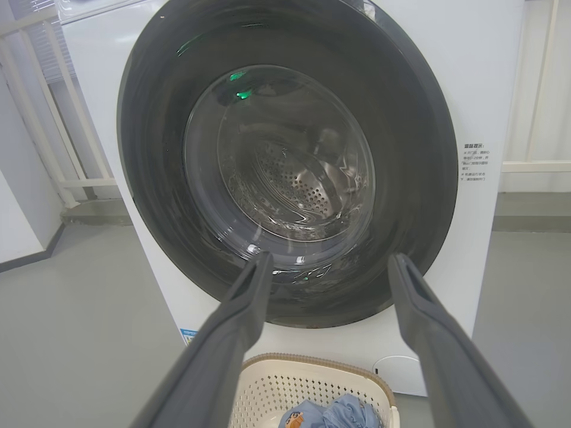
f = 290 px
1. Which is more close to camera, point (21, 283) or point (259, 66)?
point (259, 66)
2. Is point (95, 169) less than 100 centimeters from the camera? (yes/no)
no
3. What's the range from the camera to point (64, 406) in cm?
68.3
